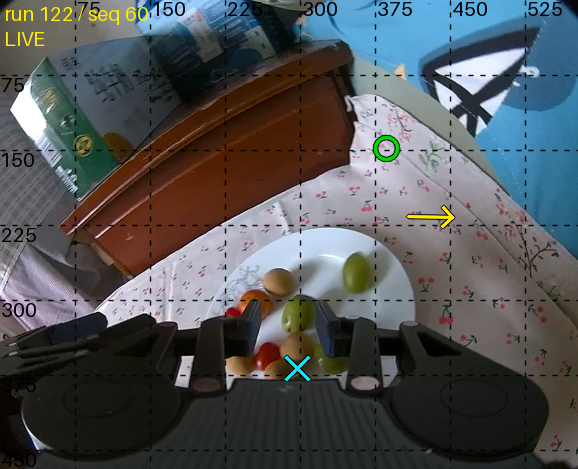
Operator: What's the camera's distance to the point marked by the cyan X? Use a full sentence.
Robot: Looking through the camera, the point marked by the cyan X is about 19.5 cm away.
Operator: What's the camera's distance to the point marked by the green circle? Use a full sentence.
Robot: The point marked by the green circle lies at roughly 27.0 cm from the camera.
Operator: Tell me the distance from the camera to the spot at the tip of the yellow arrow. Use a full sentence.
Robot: The spot at the tip of the yellow arrow is at a depth of 20.3 cm.
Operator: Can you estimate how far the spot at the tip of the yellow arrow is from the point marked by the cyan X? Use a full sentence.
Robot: The vector from the point marked by the cyan X to the spot at the tip of the yellow arrow has a length of 18.3 cm.
